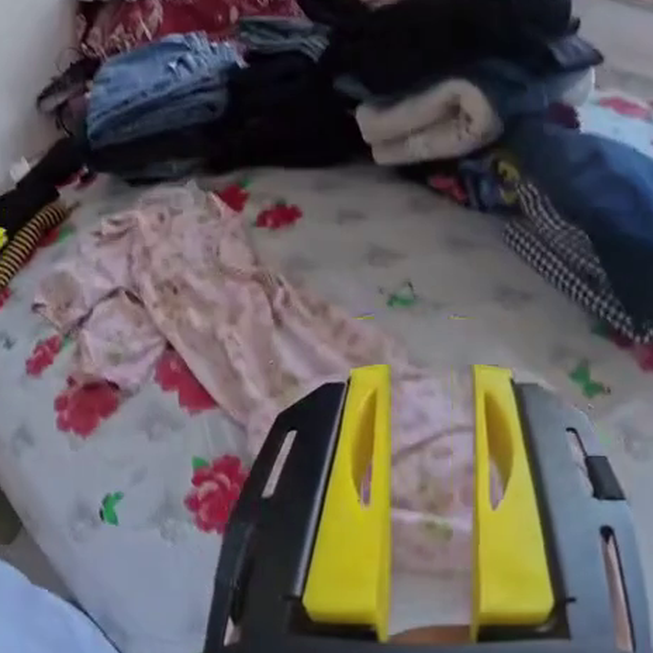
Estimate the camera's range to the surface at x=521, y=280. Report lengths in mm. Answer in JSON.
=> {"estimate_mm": 508}
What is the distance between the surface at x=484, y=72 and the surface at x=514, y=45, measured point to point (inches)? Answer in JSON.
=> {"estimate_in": 2.3}
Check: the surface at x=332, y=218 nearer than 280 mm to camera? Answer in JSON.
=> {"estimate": false}
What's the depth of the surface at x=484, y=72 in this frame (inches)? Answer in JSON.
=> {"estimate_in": 17.7}
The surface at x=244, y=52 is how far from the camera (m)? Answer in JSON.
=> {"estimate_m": 0.768}
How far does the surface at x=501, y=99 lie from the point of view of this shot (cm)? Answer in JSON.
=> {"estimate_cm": 45.2}
